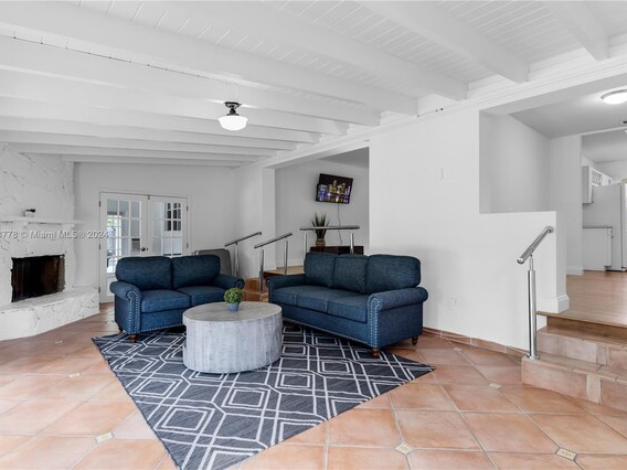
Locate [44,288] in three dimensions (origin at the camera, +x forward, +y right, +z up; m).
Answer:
(5.45, -3.82, -0.76)

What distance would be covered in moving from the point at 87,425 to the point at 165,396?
0.52 m

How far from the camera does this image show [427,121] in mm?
4403

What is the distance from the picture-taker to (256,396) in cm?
284

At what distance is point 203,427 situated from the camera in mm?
2401

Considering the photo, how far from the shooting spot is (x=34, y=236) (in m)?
5.31

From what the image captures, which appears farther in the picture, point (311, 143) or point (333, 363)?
point (311, 143)

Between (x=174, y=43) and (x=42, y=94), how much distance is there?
147 centimetres

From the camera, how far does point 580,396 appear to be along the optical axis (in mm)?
2760

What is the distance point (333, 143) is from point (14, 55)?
147 inches

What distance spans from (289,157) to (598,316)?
4723mm

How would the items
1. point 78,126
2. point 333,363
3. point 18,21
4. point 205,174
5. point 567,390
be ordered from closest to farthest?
point 18,21 → point 567,390 → point 333,363 → point 78,126 → point 205,174

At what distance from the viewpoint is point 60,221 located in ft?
18.0

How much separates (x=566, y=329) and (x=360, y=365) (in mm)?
1874

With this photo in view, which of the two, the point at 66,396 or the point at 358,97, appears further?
the point at 358,97

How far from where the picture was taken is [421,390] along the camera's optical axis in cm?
294

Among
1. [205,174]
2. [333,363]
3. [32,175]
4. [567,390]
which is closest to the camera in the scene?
[567,390]

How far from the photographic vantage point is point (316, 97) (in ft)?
14.0

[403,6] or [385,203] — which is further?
[385,203]

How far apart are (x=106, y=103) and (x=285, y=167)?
4044 millimetres

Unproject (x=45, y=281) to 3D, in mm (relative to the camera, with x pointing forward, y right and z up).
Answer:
(5480, -3827, -672)

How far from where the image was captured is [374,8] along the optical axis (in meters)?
2.32

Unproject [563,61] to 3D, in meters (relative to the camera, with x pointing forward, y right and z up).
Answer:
(3.30, 2.21, 1.53)
